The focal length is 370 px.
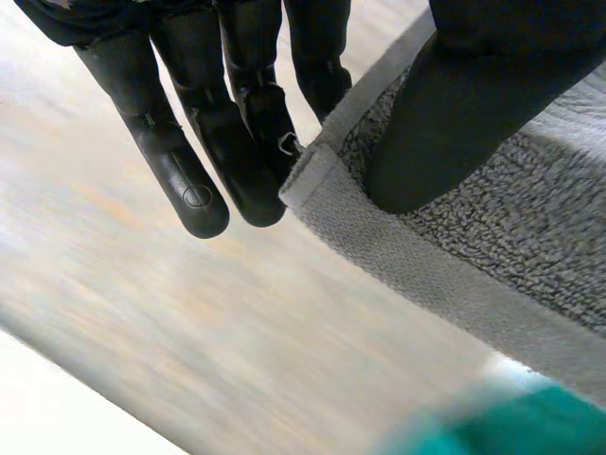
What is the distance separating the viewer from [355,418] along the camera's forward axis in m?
0.517

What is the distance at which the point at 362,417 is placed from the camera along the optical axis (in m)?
0.517

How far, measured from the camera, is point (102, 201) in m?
0.532

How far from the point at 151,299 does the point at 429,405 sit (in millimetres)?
420

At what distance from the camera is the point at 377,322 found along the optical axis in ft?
1.713

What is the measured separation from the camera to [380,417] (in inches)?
20.36

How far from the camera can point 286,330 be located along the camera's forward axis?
1.714 ft

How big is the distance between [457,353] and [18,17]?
802mm

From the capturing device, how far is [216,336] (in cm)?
52.3

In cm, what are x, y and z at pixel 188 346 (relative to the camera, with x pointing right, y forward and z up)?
(-16.2, 52.3, -16.3)

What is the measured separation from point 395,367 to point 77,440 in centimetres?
44.7

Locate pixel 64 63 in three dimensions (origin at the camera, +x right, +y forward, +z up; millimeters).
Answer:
(-351, 541, 245)

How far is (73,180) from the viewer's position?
53.3 cm

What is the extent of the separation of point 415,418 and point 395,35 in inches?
21.61
